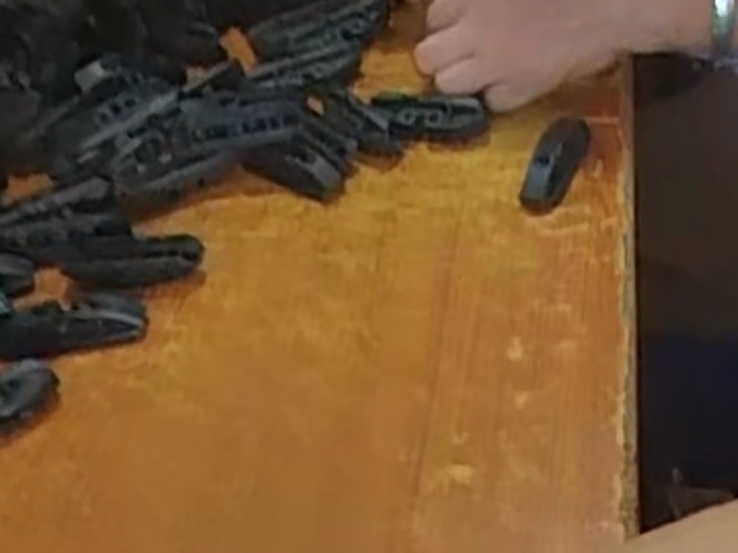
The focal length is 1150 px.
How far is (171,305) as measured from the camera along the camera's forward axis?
593mm

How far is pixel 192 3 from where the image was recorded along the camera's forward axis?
810mm

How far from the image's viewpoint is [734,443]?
98.9 centimetres

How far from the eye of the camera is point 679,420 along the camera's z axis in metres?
0.982

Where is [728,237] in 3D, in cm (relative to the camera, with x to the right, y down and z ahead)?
(25.0, -2.7, 77.6)

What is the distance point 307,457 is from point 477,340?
9.5 cm

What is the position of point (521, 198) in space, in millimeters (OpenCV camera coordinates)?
(82, -42, 613)

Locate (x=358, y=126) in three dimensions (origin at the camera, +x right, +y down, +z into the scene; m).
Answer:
(-0.004, -0.085, 0.665)

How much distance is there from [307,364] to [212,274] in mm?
92

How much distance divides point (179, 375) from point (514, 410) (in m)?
0.162

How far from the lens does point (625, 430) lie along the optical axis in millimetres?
473

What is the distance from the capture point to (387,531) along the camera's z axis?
465mm

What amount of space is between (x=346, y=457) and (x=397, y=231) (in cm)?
15.6

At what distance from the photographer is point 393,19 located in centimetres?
77.7

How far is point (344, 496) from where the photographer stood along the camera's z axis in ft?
1.584

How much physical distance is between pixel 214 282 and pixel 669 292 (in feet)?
1.261

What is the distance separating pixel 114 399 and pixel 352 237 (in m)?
0.146

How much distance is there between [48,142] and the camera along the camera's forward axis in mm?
715
